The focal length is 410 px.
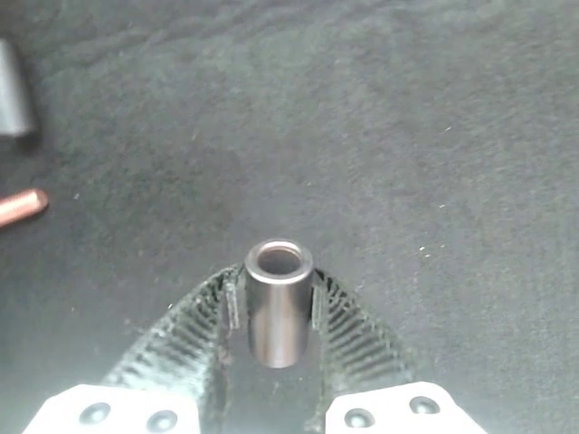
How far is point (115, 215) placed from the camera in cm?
17.5

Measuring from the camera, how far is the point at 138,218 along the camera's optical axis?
0.575ft

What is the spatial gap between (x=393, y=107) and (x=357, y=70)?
2.0cm

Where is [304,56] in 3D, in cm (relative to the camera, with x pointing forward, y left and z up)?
(16.2, -0.8, 6.1)

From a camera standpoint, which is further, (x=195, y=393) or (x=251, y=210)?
(x=251, y=210)

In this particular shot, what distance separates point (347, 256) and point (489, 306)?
0.065 meters

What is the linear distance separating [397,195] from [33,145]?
15.2cm

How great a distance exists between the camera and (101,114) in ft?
0.552

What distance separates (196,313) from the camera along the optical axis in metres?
0.103

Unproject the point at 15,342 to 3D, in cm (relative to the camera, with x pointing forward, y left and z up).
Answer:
(18.6, 12.2, -5.9)

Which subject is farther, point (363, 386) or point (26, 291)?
point (26, 291)

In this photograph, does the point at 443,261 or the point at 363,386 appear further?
the point at 443,261

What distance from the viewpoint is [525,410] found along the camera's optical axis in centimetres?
18.3

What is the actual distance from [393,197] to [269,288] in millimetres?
81

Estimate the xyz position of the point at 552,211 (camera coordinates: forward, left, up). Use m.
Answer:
(0.169, -0.110, 0.000)

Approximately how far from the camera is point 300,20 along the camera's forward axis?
0.526ft

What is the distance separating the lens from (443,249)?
17.4cm

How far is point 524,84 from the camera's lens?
162mm

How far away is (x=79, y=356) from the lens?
0.611 feet

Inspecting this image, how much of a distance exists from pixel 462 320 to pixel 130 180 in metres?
0.154

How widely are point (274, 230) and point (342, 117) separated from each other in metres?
0.054
